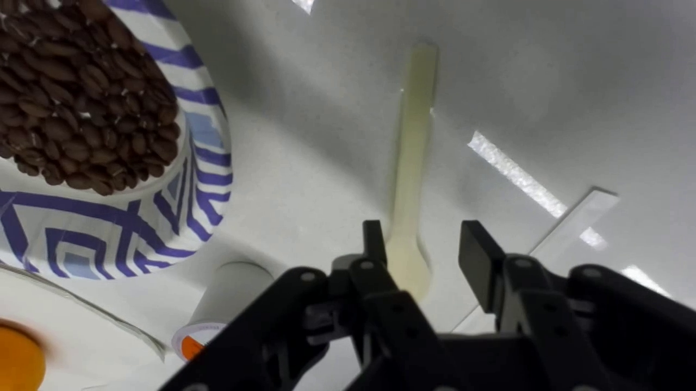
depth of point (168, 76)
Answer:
11.9cm
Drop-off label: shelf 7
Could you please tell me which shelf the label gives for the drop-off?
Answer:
The label gives shelf 7 for the drop-off.
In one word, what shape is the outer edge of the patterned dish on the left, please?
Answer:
Round
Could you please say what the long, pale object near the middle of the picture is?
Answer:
A pale spoon
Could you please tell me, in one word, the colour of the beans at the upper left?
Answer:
Brown
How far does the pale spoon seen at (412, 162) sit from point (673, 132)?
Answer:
10.5cm
